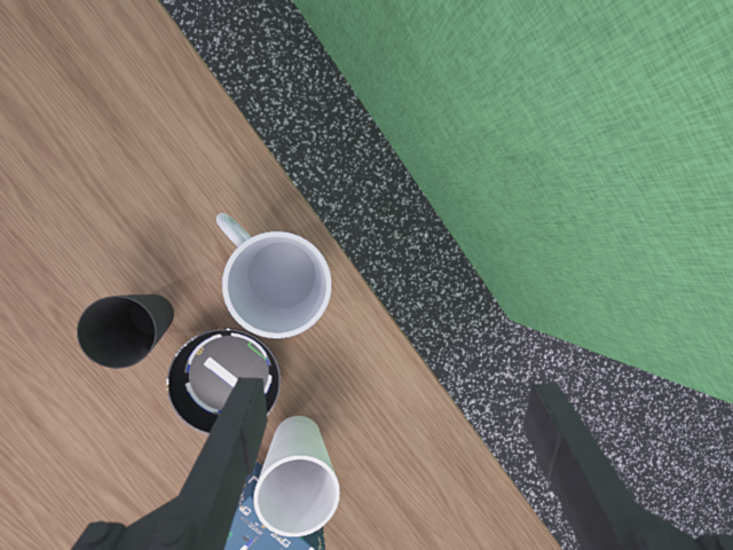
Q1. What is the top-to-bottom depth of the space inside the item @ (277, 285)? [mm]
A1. 107 mm

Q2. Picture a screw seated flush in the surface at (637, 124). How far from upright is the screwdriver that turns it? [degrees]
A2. 90 degrees

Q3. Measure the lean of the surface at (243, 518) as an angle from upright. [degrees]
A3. 90 degrees

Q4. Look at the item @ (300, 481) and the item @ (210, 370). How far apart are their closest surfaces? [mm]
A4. 23 mm

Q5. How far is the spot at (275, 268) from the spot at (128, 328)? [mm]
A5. 160 mm

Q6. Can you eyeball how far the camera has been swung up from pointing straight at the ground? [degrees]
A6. 10 degrees

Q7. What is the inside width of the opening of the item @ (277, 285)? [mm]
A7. 84 mm

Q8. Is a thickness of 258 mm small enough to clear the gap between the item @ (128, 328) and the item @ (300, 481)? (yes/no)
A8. no

